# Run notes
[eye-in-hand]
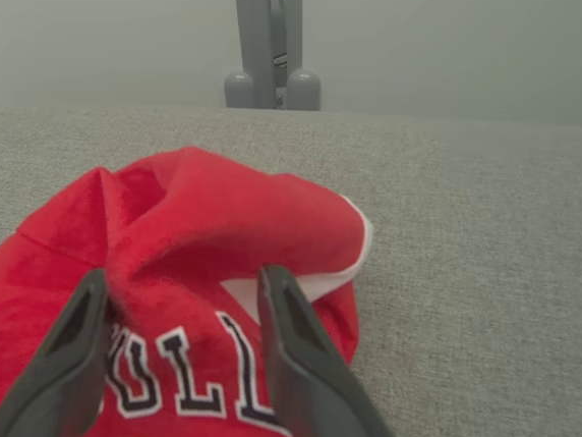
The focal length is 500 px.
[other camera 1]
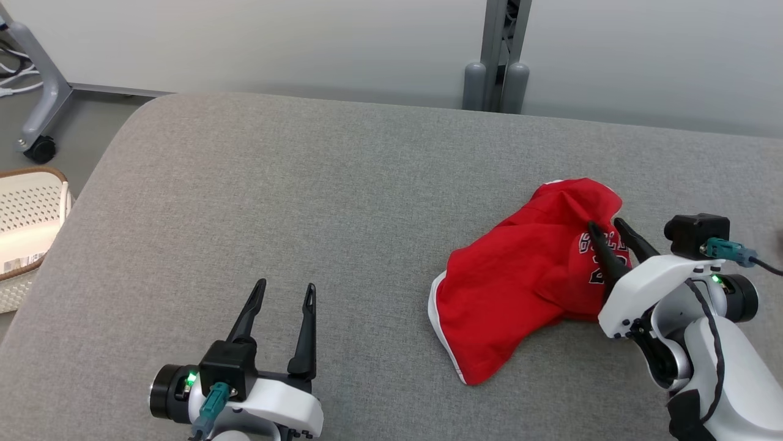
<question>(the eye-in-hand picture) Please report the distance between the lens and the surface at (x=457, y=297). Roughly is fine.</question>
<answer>22 cm.</answer>
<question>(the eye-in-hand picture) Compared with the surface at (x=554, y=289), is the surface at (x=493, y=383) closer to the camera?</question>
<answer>Yep.</answer>
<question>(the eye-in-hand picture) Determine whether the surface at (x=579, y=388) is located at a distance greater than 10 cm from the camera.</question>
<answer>Yep.</answer>
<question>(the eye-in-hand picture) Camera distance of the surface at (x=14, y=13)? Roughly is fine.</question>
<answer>60 cm.</answer>
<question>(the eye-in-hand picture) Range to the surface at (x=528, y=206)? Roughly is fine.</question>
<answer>26 cm.</answer>
